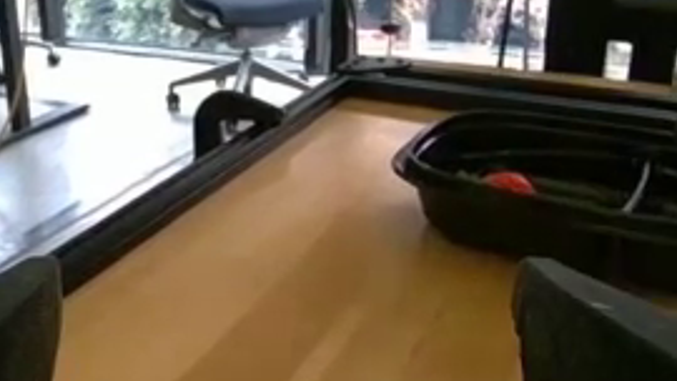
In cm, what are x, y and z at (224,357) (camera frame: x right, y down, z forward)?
(-5.9, 8.4, 41.1)

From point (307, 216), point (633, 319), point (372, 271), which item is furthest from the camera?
point (307, 216)

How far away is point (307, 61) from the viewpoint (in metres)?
3.113

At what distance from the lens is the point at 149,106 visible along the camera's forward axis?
316.3 cm

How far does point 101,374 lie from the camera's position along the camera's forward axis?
39.2cm

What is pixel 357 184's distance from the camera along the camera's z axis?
0.624m

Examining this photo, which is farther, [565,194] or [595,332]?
[565,194]

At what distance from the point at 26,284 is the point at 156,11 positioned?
3.504m

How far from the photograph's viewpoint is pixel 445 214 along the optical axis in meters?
0.530

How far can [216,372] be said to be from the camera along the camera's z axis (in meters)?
0.400

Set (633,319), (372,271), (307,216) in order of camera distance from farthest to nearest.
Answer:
1. (307,216)
2. (372,271)
3. (633,319)

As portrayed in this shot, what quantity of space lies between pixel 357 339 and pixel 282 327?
0.041 metres

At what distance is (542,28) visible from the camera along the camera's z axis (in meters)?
1.170

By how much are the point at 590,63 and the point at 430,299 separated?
0.695 meters

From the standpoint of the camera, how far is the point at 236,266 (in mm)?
497

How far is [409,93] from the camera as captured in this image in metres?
0.807

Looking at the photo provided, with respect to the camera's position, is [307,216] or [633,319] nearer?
[633,319]

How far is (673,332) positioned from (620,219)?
398 millimetres

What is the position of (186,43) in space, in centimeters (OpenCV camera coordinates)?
(-66.4, -63.6, 344.5)

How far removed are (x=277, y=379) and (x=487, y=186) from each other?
18.3 cm

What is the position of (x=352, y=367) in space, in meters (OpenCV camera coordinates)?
(0.005, 0.087, 0.411)
